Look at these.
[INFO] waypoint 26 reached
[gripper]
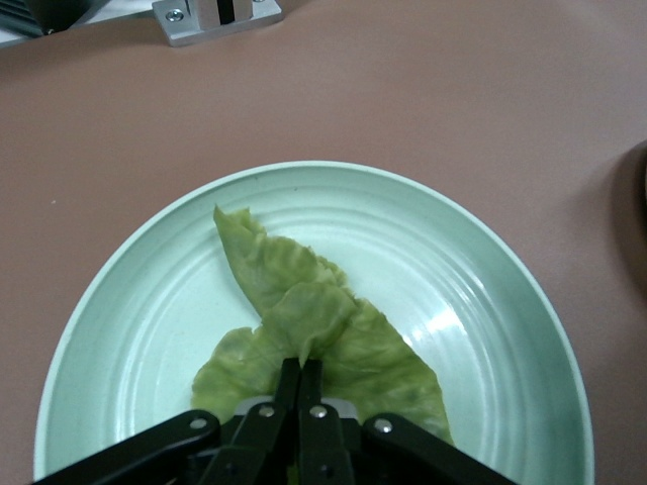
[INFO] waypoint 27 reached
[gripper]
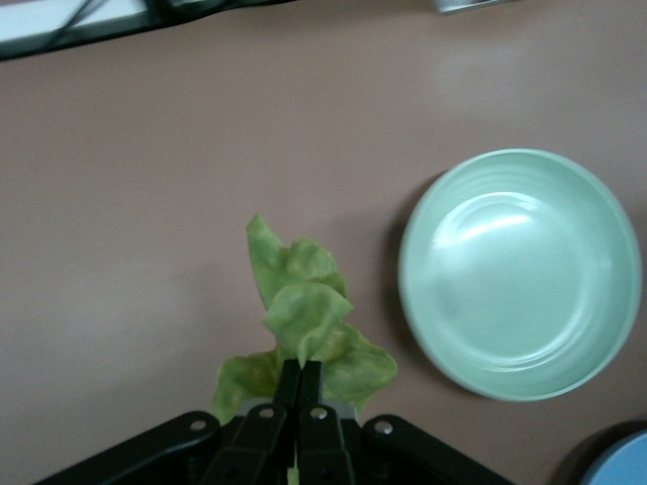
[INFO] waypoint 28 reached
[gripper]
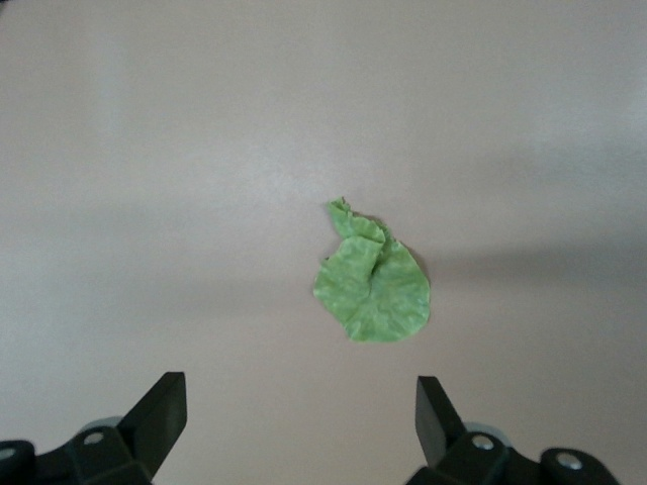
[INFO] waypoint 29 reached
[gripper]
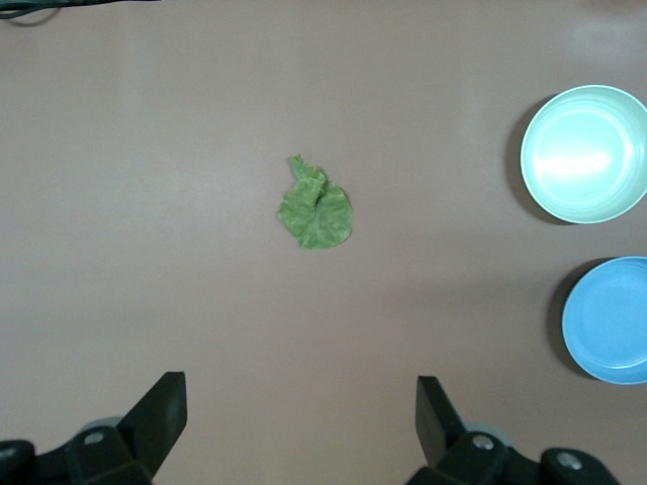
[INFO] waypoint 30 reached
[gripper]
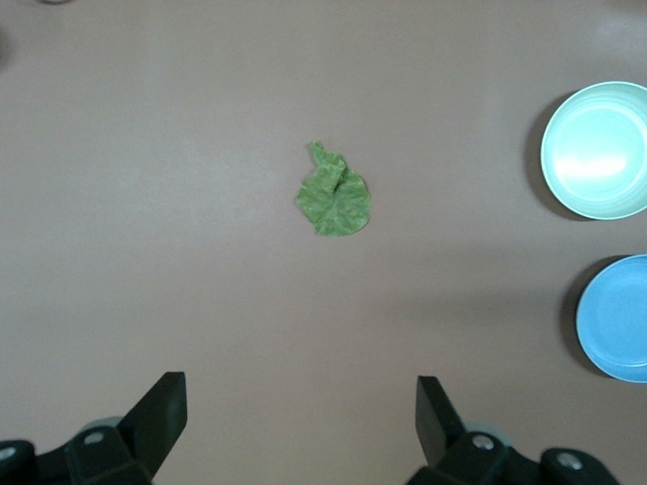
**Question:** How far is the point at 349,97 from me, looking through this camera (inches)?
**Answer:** approx. 23.5 inches

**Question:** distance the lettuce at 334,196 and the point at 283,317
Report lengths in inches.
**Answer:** approx. 8.3 inches

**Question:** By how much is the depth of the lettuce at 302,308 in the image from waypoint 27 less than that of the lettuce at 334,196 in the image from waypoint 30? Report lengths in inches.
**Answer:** 17.8 inches

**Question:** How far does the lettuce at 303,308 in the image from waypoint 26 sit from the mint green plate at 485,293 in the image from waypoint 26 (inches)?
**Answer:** approx. 3.2 inches

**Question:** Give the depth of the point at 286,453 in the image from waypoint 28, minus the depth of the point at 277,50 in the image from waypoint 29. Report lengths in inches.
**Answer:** -5.8 inches

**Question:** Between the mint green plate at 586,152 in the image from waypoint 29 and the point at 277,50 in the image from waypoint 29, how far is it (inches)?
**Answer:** approx. 19.2 inches

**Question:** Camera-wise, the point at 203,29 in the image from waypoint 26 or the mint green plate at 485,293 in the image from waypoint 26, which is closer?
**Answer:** the mint green plate at 485,293 in the image from waypoint 26

